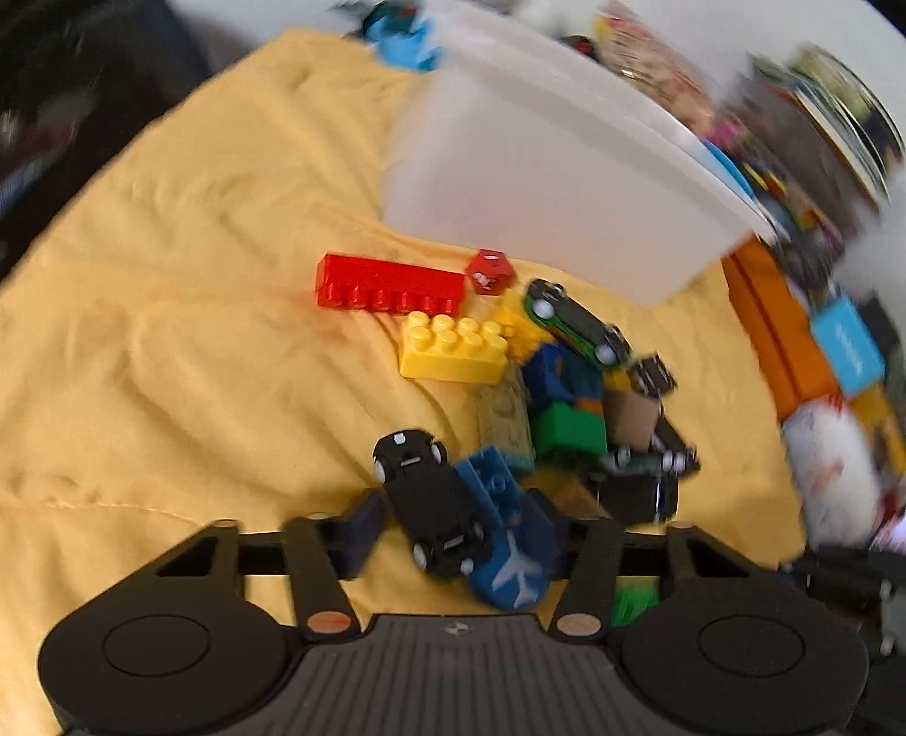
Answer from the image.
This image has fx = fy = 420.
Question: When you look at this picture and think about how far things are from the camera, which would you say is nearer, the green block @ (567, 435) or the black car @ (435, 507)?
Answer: The black car is closest.

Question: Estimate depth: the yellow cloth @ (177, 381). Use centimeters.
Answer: Its depth is about 14.2 centimeters.

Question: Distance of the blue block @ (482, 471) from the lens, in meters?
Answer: Depth: 0.169 meters.

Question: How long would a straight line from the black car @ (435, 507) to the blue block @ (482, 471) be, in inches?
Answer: approx 1.0 inches

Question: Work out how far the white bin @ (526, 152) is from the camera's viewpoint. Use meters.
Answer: Somewhere near 0.182 meters.

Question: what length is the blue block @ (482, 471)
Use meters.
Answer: 0.032 meters.

